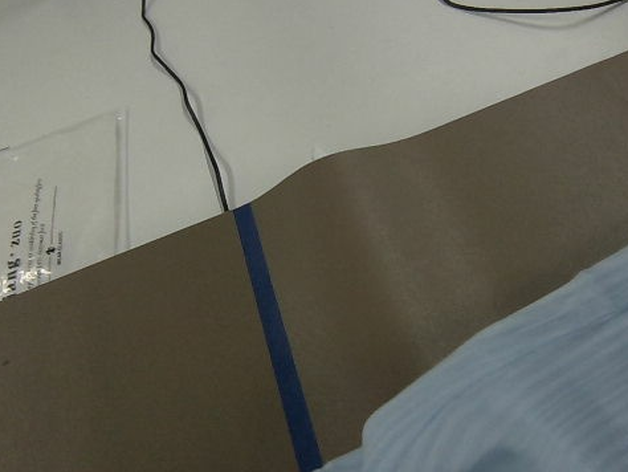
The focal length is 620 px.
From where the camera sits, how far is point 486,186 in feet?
0.963

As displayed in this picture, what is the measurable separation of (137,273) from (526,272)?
0.633 ft

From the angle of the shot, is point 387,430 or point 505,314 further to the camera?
point 505,314

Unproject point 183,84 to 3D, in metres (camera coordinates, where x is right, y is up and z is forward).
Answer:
(-0.118, 0.137, 0.562)

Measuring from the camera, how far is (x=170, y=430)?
27.3 cm

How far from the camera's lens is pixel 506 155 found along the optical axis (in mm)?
300

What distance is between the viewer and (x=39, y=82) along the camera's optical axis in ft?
2.036

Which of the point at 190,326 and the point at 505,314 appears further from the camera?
the point at 190,326

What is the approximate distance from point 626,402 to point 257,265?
17.1 centimetres

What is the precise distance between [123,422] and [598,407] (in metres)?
0.197

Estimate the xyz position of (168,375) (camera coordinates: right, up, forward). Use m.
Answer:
(-0.066, -0.064, 0.287)

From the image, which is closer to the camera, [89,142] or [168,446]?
[168,446]

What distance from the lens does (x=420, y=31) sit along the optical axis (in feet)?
1.692

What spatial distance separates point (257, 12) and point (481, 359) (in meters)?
0.468

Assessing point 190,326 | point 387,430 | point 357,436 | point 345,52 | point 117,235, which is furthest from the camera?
point 345,52

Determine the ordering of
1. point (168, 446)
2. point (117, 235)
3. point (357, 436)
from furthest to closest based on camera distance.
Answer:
point (117, 235), point (168, 446), point (357, 436)

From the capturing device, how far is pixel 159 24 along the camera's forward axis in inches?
24.43

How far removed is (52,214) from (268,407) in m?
0.326

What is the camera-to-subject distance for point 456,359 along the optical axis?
218 mm

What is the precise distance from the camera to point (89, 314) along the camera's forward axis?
318 mm

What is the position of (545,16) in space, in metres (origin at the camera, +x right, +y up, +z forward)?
(0.188, 0.178, 0.487)

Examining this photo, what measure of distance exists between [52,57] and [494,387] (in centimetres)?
58.8

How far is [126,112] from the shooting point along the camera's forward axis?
22.05 inches
